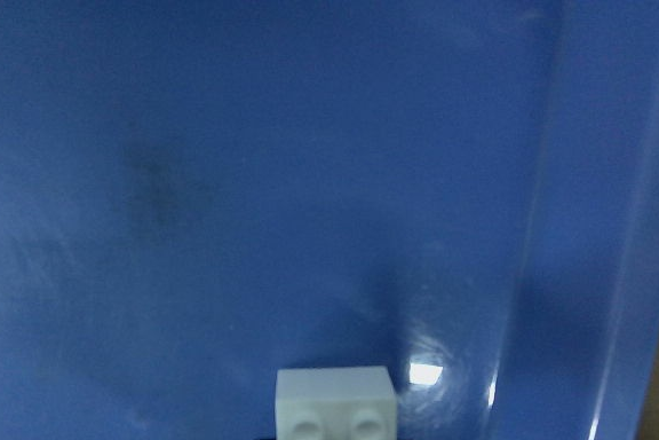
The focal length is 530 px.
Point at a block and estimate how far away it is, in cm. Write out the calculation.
Location: (335, 413)
Edges: (277, 435), (396, 435)
Size in pixels = 396 - 277 = 119 px
True size: about 3.2 cm
Distance = focal length * true size / size in pixels = 530 * 3.2 / 119 = 14.3 cm
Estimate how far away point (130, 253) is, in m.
0.145
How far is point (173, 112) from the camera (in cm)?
13.7
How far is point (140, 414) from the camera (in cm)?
15.6
